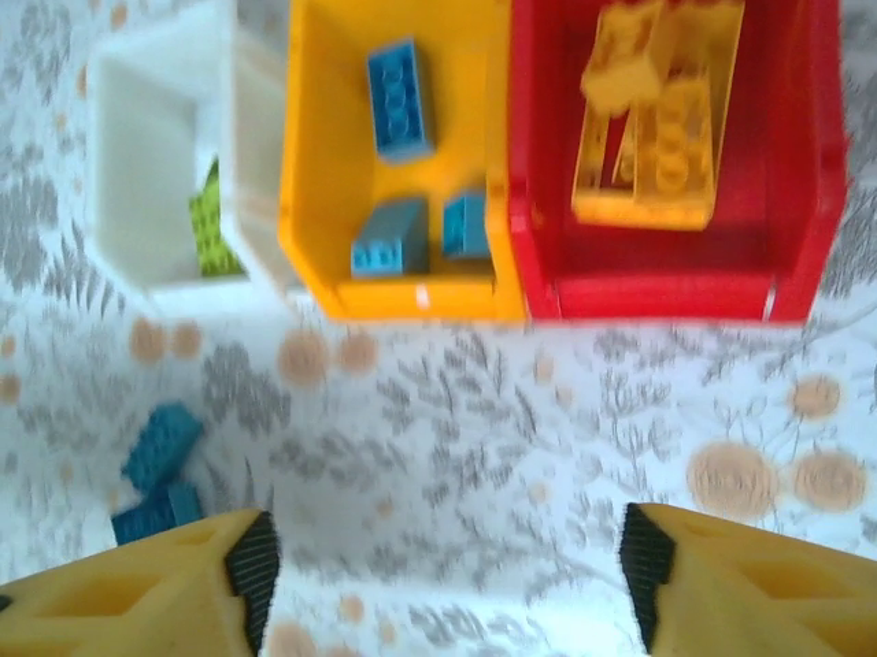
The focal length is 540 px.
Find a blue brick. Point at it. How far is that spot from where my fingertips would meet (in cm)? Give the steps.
Where the fingertips would meet: at (449, 531), depth ≈ 9.3 cm
Blue brick: at (403, 122), depth ≈ 31.3 cm
Ahead = object depth - fingertip depth = 31.3 - 9.3 = 22.0 cm
Right of the fingertips ≈ -2.4 cm
Down from the fingertips ≈ -15.6 cm
Total distance = √(ahead² + right² + down²) = √(22.0² + (-2.4)² + (-15.6)²) = 27.1 cm
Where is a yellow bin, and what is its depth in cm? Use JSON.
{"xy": [336, 178], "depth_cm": 30.3}
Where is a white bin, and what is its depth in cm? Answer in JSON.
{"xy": [187, 89], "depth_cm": 38.2}
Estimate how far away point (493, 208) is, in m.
0.23
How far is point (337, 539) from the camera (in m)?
0.34
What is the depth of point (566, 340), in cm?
29.4
